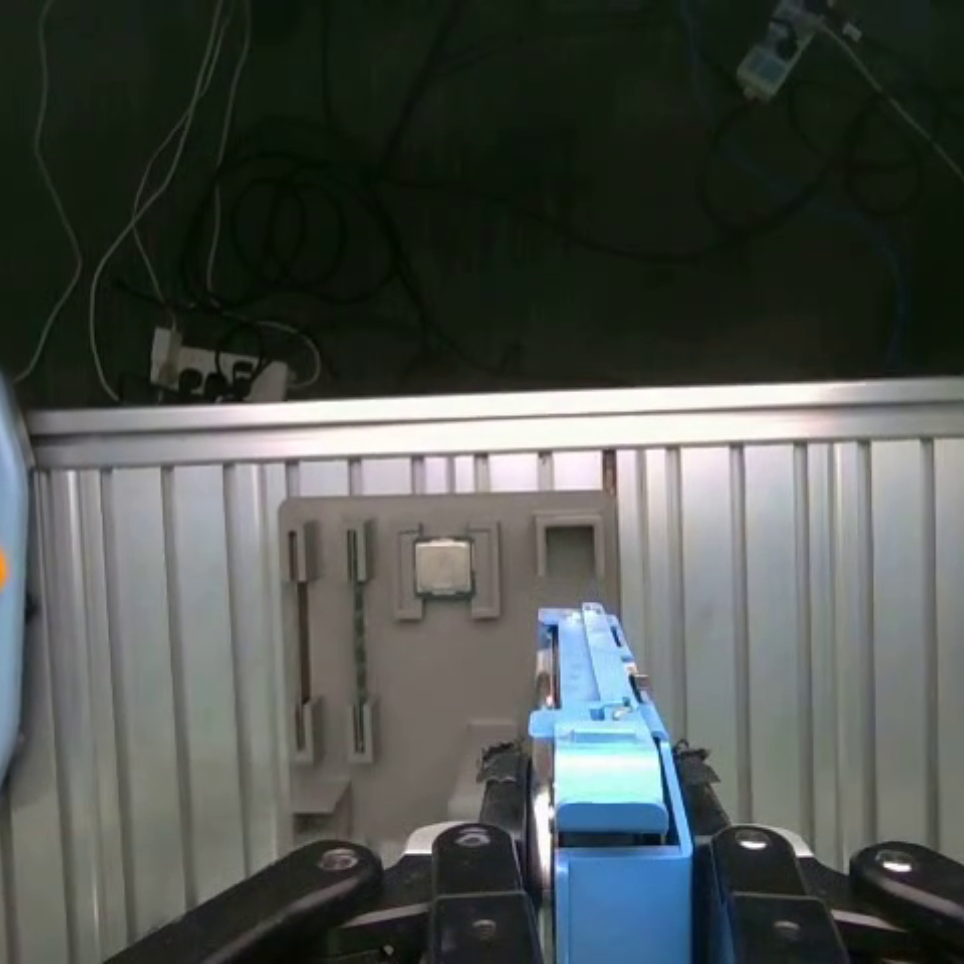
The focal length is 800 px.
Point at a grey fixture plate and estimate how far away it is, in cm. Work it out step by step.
Pixel: (485, 705)
Opposite edges: (448, 495), (454, 799)
Apparent size = √((454 - 448)² + (799 - 495)²) = 304 px
Actual size ≈ 19.0 cm
Distance = focal length × actual size / apparent size = 800 × 19.0 / 304 = 50.0 cm
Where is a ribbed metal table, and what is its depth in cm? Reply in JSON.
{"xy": [906, 643], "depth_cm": 49.8}
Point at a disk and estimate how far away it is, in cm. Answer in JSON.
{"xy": [595, 794], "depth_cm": 12.0}
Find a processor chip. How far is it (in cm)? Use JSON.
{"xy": [438, 567], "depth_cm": 47.9}
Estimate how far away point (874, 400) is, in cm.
49.2
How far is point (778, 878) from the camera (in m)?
0.104
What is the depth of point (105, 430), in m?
0.498
